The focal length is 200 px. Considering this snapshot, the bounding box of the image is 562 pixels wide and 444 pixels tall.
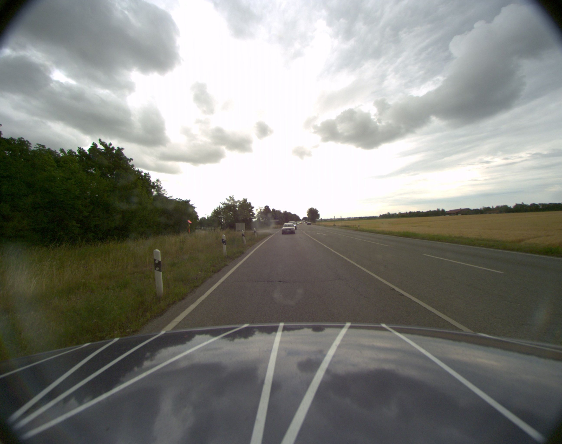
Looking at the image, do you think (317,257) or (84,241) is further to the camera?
(84,241)

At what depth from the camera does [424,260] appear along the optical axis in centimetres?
783

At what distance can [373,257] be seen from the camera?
8.72 m

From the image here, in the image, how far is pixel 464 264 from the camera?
6990 millimetres

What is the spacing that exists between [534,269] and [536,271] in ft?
1.20

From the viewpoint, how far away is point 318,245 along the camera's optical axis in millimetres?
13207

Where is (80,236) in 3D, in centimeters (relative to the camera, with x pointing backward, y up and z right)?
(-1341, -84, -1369)

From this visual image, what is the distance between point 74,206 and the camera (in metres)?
12.8

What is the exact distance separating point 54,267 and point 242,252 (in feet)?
23.3

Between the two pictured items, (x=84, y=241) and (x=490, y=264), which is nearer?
(x=490, y=264)

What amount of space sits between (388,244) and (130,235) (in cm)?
1967

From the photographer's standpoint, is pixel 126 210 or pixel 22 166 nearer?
pixel 22 166

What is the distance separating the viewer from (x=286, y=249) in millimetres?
11596

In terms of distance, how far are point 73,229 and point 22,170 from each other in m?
4.09

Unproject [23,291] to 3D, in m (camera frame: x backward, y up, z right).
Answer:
(-4.73, -1.61, -6.20)

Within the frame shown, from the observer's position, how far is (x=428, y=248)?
426 inches

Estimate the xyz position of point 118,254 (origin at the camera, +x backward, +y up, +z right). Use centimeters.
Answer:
(-958, -147, -796)

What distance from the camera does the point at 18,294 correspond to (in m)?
4.76

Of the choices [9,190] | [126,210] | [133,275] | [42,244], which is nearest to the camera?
[133,275]

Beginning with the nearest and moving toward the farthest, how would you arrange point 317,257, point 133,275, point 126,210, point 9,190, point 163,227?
point 133,275, point 317,257, point 9,190, point 126,210, point 163,227

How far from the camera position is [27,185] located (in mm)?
11590

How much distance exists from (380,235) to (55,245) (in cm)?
2522

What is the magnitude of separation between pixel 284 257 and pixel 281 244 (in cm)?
486
